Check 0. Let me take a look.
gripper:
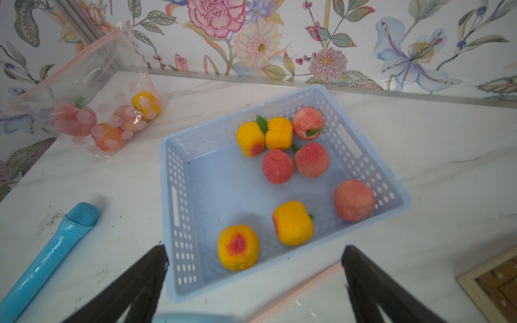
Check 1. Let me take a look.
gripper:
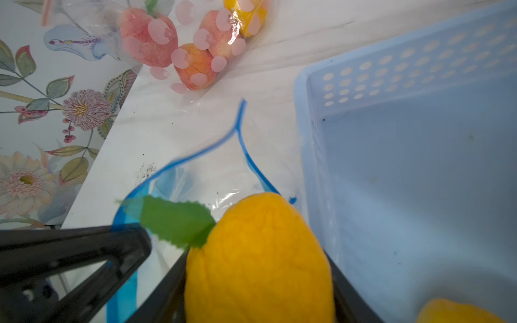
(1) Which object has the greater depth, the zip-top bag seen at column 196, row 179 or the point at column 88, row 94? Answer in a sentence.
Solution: The point at column 88, row 94 lies farther out.
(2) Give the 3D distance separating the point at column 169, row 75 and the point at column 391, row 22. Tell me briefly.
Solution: About 289 mm apart.
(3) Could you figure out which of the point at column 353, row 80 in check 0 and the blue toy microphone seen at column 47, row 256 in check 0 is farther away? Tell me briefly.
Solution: Looks like the point at column 353, row 80 in check 0.
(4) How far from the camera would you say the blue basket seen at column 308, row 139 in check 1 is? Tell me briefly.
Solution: 143 mm from the camera.
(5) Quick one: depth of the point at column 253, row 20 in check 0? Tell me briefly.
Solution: 423 mm, roughly.
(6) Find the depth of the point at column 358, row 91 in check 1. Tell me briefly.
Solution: Depth: 178 mm.
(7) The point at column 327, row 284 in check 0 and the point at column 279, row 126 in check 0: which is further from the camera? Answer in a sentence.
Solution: The point at column 279, row 126 in check 0 is more distant.
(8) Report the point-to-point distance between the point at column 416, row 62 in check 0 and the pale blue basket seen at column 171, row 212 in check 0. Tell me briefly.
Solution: 596 mm
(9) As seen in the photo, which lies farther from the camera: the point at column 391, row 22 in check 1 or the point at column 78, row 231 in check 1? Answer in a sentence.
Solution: The point at column 391, row 22 in check 1 is deeper.
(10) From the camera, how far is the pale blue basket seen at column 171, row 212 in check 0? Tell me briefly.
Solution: Approximately 282 mm.
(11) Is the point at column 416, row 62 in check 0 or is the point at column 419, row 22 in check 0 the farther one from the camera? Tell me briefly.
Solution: Looks like the point at column 416, row 62 in check 0.
